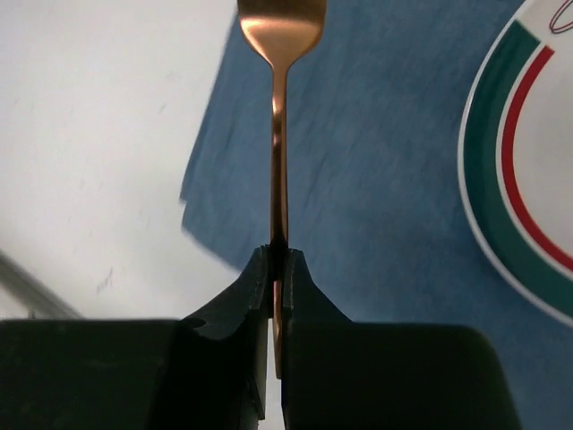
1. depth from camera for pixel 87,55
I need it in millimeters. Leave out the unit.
295
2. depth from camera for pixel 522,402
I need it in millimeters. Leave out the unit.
213
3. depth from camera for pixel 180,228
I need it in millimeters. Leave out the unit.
303
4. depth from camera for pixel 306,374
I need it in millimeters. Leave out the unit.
30
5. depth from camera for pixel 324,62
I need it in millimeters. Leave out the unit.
213
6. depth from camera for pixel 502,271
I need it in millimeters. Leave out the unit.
185
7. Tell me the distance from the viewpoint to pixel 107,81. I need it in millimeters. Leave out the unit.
294
